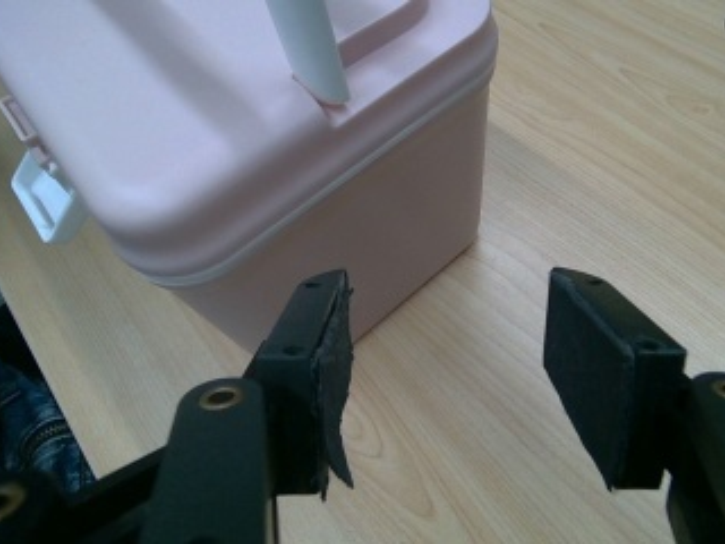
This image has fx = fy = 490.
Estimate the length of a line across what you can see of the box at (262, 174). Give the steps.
True size ≈ 20.9 cm
Opposite edges: (19, 174), (481, 174)
Apparent size = 481 − 19 = 462 px
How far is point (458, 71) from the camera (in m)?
0.171
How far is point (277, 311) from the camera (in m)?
0.198
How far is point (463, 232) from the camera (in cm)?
27.2
